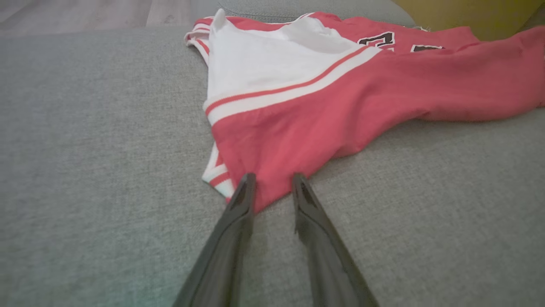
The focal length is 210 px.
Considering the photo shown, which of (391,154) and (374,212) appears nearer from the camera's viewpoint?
(374,212)

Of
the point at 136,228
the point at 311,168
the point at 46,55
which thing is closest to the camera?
the point at 136,228

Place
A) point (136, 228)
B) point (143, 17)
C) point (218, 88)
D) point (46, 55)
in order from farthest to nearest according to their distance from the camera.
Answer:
point (143, 17)
point (46, 55)
point (218, 88)
point (136, 228)

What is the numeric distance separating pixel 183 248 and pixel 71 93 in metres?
0.131

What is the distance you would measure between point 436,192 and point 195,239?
0.409 feet

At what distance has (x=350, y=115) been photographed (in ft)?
0.409

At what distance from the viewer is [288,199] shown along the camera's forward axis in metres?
0.098

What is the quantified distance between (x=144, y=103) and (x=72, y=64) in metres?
0.084

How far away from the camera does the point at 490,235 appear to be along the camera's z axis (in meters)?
0.100

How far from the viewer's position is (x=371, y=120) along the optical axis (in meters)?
0.128

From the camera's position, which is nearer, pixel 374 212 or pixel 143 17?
pixel 374 212

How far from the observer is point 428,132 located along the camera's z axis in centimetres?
14.2

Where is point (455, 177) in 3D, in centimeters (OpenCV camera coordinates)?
(10.9, 0.9, 12.0)

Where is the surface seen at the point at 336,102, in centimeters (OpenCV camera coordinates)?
(4.0, -3.8, 13.1)

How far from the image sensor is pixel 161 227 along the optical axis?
0.273 ft

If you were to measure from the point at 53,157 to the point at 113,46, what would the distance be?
128 mm

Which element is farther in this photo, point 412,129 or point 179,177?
point 412,129

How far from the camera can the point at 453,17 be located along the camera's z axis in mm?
509

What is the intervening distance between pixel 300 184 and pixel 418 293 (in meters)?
0.064

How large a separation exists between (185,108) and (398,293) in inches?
5.63

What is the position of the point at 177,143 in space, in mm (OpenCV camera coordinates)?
(-51, -10, 111)

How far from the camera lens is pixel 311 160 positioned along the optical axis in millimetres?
107

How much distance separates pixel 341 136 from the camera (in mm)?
115
